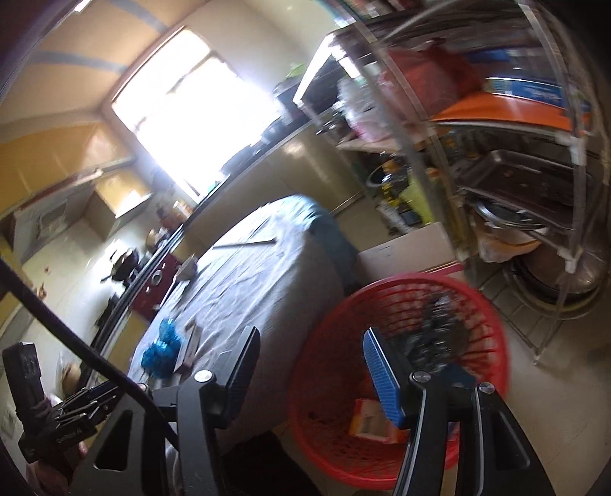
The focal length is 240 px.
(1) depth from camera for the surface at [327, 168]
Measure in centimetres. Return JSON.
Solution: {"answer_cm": 159.2}
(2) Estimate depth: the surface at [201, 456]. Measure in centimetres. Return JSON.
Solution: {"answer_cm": 3.9}
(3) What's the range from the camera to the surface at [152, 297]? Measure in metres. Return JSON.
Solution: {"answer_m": 1.059}
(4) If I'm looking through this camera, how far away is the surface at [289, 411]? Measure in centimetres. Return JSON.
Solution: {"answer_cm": 23.4}
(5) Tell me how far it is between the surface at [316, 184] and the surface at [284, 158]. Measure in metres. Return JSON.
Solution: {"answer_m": 0.300}
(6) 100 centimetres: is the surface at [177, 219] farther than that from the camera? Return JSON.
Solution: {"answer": true}
